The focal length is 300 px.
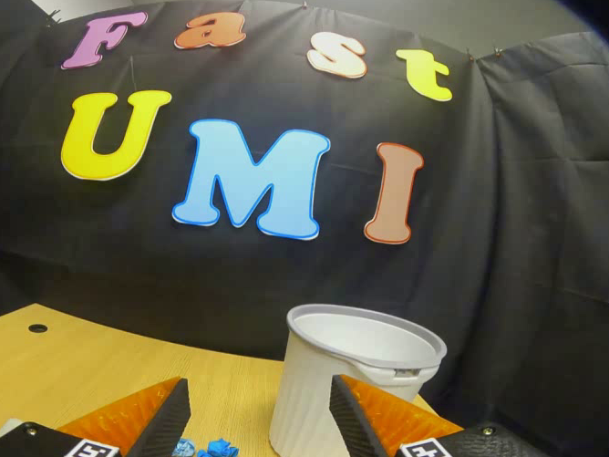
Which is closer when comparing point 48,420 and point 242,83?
point 48,420

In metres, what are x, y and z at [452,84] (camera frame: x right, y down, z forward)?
(0.379, -0.417, 0.599)

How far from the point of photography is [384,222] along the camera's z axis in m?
0.60

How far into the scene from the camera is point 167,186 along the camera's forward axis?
547 millimetres

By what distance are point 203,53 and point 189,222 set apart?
0.44 meters

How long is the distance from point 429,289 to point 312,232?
0.30 metres

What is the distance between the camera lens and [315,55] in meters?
0.57

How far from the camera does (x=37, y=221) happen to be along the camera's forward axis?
0.51 meters

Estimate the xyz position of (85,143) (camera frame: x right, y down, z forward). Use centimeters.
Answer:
(-46.2, -24.3, 51.4)

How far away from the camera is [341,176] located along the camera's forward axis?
0.59 m

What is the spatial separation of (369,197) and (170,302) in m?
0.48

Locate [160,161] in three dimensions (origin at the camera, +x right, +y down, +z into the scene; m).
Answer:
(-0.277, -0.163, 0.543)

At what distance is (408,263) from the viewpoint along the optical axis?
0.61 metres

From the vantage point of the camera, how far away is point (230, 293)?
1.895 ft

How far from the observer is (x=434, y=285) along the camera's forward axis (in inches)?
24.26

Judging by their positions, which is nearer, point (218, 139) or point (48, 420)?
point (48, 420)

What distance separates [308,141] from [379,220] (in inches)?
8.77

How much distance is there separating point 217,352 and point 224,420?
0.24 m

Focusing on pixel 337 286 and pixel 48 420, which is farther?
pixel 337 286

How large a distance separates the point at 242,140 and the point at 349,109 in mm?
232

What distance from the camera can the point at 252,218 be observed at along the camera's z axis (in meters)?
0.57
